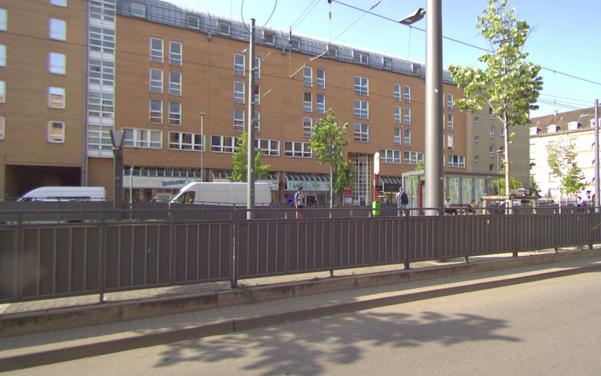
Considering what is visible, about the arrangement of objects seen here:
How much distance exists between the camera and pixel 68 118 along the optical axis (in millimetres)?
31753

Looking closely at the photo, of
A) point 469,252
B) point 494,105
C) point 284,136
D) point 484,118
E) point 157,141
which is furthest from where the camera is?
point 484,118

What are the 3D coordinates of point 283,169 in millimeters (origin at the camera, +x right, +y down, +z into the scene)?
(-1781, -1908, 39543)

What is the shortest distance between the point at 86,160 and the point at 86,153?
73 centimetres

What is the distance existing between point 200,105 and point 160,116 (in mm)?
3735

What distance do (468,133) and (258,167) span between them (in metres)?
34.3

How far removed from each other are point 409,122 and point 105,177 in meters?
35.2

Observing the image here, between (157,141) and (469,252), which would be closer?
(469,252)

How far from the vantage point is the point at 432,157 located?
6.48m

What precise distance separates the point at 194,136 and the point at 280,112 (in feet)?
32.4

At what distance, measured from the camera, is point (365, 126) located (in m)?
44.1

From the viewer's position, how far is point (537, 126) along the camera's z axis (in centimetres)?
7521

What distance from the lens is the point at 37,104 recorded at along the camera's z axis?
102 ft

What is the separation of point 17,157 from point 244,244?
111 feet

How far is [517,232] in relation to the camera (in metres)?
7.05

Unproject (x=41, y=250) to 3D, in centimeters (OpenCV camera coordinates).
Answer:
(-258, 60, 378)

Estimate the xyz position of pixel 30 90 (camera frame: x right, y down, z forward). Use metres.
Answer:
(-21.80, -7.60, 30.75)

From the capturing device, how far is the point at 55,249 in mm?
3834

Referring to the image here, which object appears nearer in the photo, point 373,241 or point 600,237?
point 373,241

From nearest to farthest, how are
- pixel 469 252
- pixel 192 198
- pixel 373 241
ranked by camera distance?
pixel 373 241 < pixel 469 252 < pixel 192 198

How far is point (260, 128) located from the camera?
38.5 m

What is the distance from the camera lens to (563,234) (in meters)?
7.80

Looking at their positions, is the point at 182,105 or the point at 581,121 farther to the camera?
the point at 581,121
